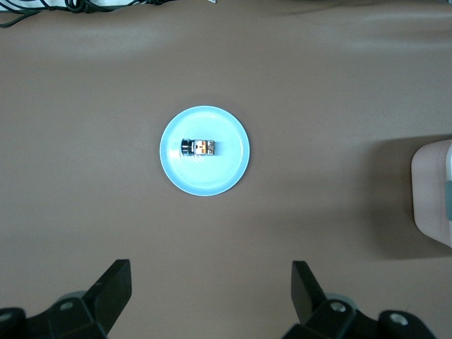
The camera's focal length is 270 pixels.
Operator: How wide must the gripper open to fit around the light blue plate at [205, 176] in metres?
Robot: It's about 0.18 m across.
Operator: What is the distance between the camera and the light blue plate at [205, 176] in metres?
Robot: 0.58 m, roughly.
